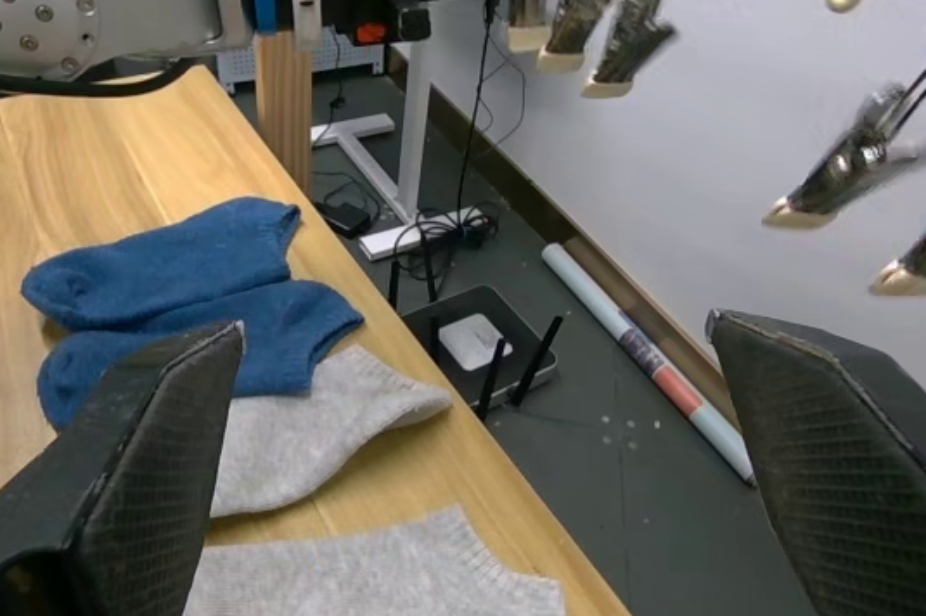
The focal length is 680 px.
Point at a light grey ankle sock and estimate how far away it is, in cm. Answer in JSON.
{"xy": [407, 604], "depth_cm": 30.4}
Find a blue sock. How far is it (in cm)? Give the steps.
Position in the image: (222, 251)
Opposite edges: (35, 306), (295, 229)
Apparent size = √((295 - 35)² + (306 - 229)²) = 271 px
Actual size ≈ 17.5 cm
Depth = focal length × actual size / apparent size = 680 × 17.5 / 271 = 43.9 cm
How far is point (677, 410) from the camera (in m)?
1.24
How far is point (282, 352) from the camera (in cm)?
40.0
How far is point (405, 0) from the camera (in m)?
0.29
